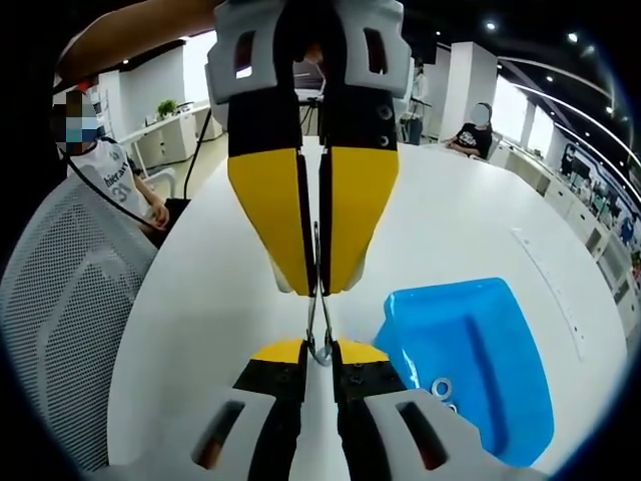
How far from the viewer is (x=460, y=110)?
8.775 feet

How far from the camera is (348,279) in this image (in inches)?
2.68

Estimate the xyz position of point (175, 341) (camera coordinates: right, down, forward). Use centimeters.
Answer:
(-12.5, 8.2, 13.6)

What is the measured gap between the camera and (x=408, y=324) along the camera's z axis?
151 mm

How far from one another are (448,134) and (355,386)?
15.045ft

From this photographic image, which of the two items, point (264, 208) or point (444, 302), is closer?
point (264, 208)

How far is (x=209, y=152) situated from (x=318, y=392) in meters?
3.481

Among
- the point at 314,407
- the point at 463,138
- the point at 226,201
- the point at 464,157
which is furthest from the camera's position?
the point at 463,138

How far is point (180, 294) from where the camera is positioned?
0.172 metres

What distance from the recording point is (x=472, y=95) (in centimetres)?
233.6

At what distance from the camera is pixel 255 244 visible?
0.756ft

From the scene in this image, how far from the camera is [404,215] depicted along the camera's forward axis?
28.6 cm

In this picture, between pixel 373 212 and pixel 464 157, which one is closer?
pixel 373 212

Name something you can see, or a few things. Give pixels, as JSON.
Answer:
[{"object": "thin metal tweezers", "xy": [317, 290]}]

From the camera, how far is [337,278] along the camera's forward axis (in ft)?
0.222

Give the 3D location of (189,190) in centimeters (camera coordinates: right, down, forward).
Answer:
(-136.5, -55.9, 183.5)

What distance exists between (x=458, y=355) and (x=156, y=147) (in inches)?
154.91

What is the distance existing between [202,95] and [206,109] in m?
0.806
